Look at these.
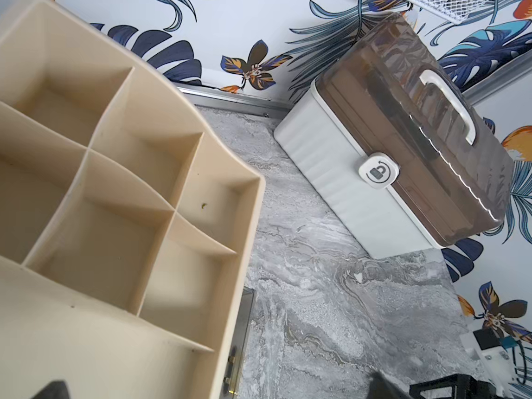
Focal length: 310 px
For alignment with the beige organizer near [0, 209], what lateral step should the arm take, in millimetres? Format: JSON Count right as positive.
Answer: {"right_mm": -113}
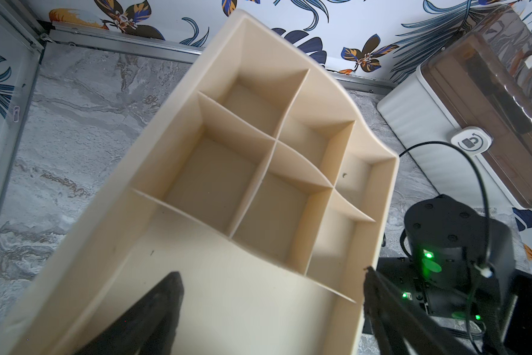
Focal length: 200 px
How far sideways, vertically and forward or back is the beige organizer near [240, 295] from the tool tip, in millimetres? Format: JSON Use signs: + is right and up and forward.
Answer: {"right_mm": -23, "up_mm": -43, "forward_mm": 23}
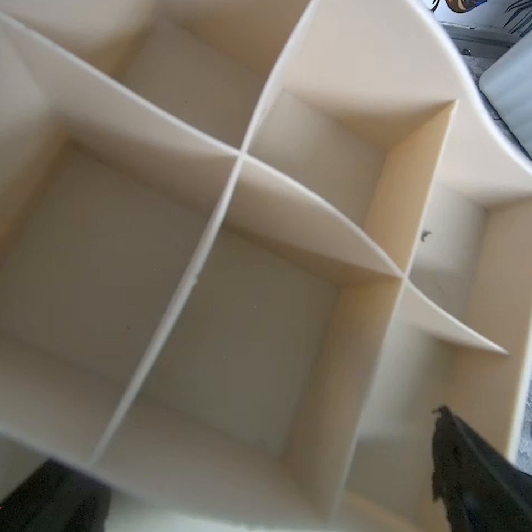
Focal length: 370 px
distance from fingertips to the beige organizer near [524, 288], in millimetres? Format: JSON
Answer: {"value_mm": 99}
